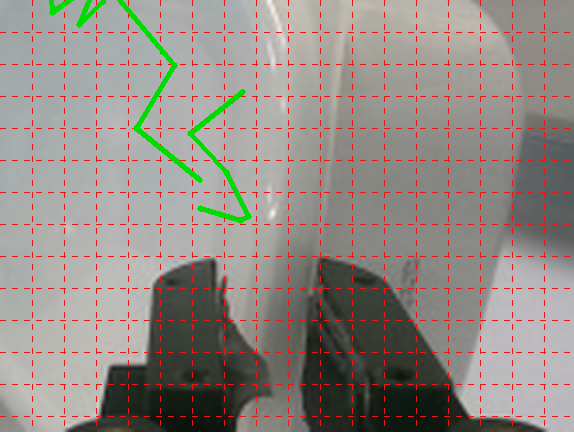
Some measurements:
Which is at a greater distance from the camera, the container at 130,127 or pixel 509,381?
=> pixel 509,381
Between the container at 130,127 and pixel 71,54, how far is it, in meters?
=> 0.034 meters
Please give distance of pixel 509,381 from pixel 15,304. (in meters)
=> 0.153 meters
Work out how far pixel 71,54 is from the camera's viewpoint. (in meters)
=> 0.156 meters
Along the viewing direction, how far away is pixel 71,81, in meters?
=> 0.158 meters
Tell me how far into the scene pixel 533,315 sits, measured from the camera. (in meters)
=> 0.255 meters
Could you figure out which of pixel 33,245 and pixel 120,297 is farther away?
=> pixel 33,245
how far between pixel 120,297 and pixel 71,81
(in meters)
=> 0.047 meters
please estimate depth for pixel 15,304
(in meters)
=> 0.181 meters
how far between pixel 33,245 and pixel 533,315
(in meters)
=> 0.163 meters
